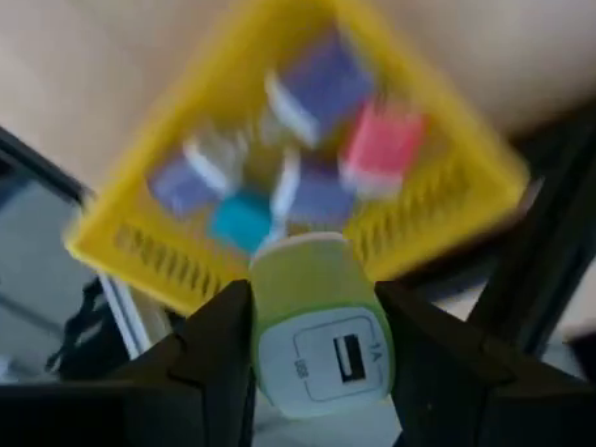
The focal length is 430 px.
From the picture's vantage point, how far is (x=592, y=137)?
0.172m

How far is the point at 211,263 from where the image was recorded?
220mm

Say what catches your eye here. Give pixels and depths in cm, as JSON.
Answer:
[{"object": "yellow bin", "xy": [114, 237], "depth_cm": 18.5}, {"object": "green charger", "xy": [311, 320], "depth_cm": 8.0}]

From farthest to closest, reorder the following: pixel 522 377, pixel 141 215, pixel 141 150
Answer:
pixel 141 215
pixel 141 150
pixel 522 377

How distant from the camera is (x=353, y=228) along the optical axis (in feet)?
0.680

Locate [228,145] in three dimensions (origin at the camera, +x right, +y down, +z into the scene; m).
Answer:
(-0.030, -0.033, 0.180)

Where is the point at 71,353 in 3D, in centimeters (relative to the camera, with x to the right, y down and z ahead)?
(-21.2, 12.1, 37.9)

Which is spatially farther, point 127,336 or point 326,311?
point 127,336

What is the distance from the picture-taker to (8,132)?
8.04 inches

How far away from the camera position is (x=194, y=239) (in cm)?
21.4

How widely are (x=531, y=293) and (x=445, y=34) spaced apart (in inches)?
4.07

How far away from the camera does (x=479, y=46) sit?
172 millimetres

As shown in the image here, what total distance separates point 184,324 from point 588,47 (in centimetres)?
18.5

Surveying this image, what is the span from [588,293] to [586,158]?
0.139 meters

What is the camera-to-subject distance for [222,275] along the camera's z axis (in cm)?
22.3

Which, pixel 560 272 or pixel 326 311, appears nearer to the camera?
pixel 326 311

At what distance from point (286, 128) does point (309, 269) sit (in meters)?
0.113

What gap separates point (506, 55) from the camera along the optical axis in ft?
0.571
